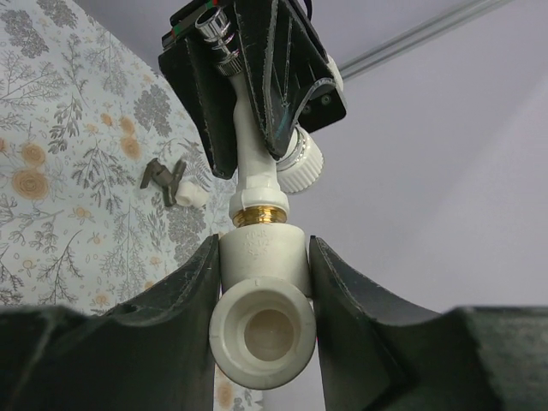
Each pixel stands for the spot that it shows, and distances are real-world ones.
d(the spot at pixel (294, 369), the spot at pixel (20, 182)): 42 centimeters
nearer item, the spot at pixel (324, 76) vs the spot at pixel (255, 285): the spot at pixel (255, 285)
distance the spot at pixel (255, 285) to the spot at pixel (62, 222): 39 centimeters
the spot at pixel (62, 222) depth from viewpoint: 41 centimeters
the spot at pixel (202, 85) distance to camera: 17 centimeters
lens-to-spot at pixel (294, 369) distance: 11 centimeters
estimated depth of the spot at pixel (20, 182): 39 centimeters
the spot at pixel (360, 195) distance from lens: 69 centimeters
